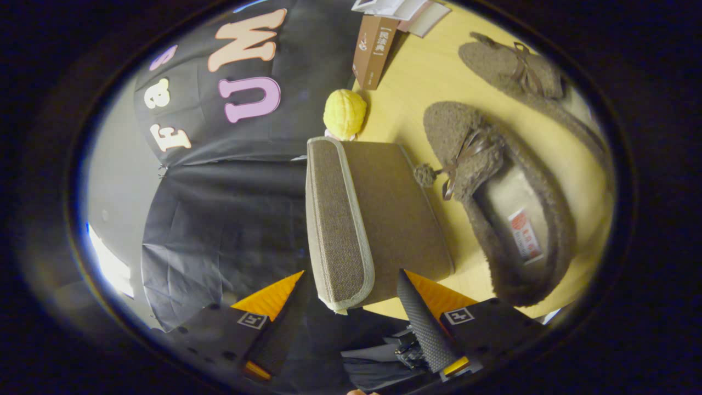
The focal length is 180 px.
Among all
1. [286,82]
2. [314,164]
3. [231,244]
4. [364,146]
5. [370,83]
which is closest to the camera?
[314,164]

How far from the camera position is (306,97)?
707mm

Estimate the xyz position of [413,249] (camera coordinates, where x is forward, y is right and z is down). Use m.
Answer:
(0.208, 0.072, 0.064)

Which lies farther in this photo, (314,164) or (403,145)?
(403,145)

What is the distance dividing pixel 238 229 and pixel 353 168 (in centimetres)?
80.4

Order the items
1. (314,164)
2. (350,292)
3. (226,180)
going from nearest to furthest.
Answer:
1. (350,292)
2. (314,164)
3. (226,180)

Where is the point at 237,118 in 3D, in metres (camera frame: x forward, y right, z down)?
(0.688, -0.617, -0.516)

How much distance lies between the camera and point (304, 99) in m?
0.715

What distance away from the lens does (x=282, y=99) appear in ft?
2.225

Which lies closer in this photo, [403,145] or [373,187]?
[373,187]

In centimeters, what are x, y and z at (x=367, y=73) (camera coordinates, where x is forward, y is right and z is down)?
(33.3, 3.1, -37.2)

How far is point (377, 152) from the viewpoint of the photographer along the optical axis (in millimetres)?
286

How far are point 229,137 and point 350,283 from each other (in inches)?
42.40

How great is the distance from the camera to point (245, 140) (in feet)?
2.748

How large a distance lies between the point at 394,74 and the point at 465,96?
0.228m

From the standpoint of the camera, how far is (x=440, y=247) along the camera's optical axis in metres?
0.222

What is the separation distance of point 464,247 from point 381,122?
36.4 centimetres

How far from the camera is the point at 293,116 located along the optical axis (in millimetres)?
793

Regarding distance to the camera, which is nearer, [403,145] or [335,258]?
[335,258]

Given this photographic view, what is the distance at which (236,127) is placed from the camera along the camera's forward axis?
738 millimetres

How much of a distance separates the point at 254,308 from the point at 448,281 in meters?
0.270

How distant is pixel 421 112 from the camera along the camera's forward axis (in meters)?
0.264

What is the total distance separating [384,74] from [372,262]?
0.483m
